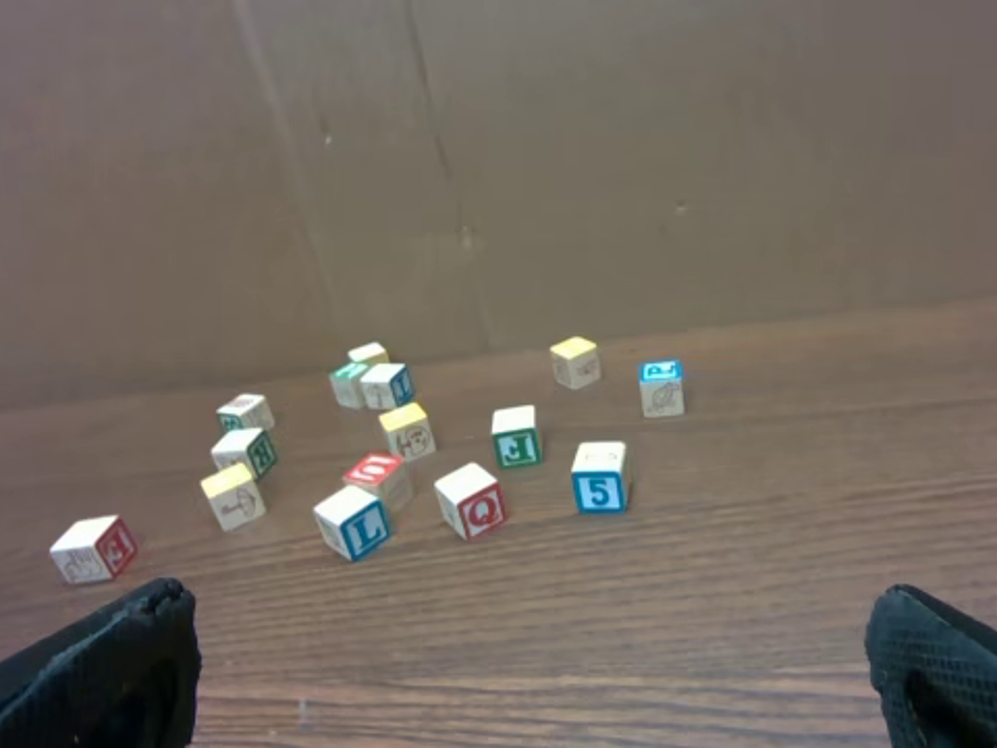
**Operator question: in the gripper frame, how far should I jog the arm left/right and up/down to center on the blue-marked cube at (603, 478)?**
To center the blue-marked cube at (603, 478) on the tool axis, the gripper moves 1 inch to the right and 6 inches down.

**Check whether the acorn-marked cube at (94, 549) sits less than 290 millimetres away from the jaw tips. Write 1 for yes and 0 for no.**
0

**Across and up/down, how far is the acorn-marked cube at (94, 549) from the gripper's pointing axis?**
You'd move 11 inches to the left and 8 inches down.

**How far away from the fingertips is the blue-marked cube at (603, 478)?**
My estimate: 12 inches.

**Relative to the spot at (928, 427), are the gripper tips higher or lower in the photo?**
In the photo, the gripper tips appear lower than the spot at (928, 427).

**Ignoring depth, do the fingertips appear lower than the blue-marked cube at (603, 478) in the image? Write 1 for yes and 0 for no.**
1.

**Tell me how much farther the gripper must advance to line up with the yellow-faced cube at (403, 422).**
About 14 inches.

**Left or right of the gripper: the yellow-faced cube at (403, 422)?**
Left!

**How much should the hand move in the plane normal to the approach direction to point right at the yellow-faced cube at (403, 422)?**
The sideways and vertical offset from the gripper's axis to the yellow-faced cube at (403, 422) is 4 inches to the left and 7 inches down.

